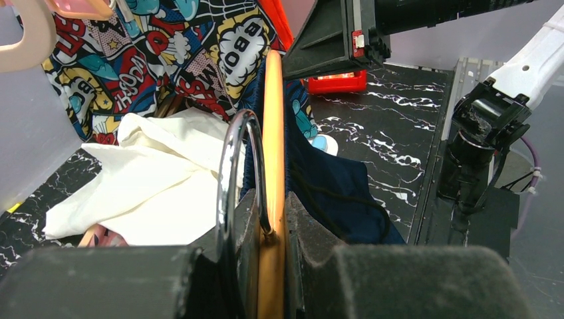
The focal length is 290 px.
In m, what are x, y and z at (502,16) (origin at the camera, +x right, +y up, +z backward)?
(0.456, 0.295, -0.574)

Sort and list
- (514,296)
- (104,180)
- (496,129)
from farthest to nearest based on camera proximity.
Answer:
(104,180) → (496,129) → (514,296)

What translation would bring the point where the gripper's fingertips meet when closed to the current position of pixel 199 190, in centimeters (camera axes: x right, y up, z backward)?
(-12.1, -2.7, -31.0)

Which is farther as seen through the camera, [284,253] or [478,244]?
[478,244]

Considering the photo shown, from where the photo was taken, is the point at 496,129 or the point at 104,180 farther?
the point at 104,180

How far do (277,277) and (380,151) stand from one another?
18.87 inches

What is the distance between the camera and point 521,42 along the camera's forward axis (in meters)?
0.597

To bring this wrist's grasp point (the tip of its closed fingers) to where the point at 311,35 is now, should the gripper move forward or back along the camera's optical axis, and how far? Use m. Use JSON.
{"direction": "forward", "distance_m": 0.106}

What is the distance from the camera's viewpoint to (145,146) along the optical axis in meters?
0.463

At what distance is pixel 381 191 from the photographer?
48.9 cm

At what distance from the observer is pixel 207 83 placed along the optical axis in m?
0.569

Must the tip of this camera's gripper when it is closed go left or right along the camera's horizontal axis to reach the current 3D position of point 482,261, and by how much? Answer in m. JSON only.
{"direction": "right", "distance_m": 0.026}

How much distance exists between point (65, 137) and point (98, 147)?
25.3cm

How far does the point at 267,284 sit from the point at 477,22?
733 mm

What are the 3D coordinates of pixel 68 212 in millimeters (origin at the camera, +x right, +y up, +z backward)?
(-373, -90, -510)

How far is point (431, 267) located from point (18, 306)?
44mm

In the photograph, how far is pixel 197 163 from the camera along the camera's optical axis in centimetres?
46.9

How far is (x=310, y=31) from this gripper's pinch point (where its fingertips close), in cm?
17.3

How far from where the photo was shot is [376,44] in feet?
0.725

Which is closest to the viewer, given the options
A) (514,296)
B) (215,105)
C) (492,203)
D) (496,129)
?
(514,296)

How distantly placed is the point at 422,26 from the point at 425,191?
332 millimetres

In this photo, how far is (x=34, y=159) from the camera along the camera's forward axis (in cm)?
60.1

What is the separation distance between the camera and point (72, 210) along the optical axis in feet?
1.662

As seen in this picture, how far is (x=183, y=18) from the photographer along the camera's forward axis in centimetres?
48.2

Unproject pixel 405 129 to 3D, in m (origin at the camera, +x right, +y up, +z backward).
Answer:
(0.252, 0.063, -0.563)

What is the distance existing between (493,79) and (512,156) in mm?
183

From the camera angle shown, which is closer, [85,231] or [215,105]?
[85,231]
